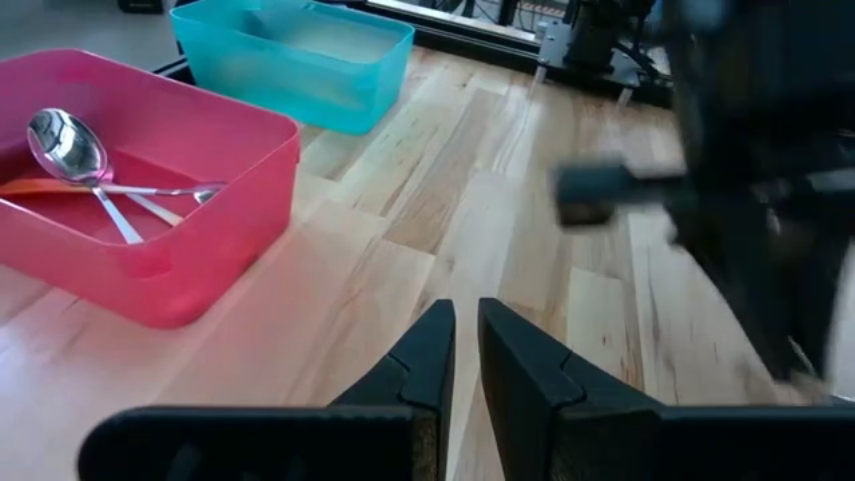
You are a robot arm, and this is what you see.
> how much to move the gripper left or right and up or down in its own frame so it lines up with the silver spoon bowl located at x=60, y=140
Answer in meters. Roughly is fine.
Left: 0.23 m and up: 0.03 m
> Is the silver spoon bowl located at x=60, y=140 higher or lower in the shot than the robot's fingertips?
Higher
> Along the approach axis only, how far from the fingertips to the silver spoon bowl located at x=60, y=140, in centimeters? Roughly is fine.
About 17 cm
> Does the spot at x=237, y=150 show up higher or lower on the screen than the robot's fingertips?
Higher
